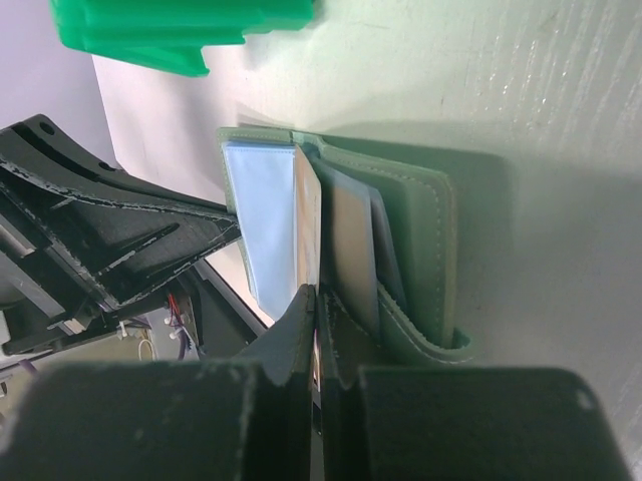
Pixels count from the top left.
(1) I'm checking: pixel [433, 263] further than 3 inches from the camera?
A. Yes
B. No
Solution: A
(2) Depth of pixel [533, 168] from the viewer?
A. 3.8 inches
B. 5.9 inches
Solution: A
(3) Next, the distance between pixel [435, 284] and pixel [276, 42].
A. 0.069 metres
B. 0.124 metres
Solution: B
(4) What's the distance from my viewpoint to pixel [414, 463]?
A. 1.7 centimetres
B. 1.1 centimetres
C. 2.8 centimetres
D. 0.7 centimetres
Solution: C
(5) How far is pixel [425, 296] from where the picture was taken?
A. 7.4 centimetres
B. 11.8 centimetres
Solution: B
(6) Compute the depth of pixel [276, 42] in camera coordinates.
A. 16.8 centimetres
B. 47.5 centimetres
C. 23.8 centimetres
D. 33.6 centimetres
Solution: A
